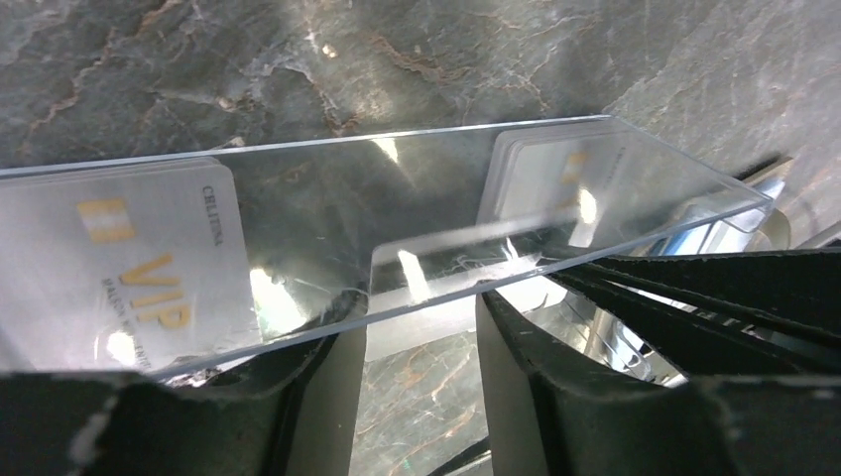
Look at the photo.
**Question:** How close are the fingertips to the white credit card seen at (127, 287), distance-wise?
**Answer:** 3.3 in

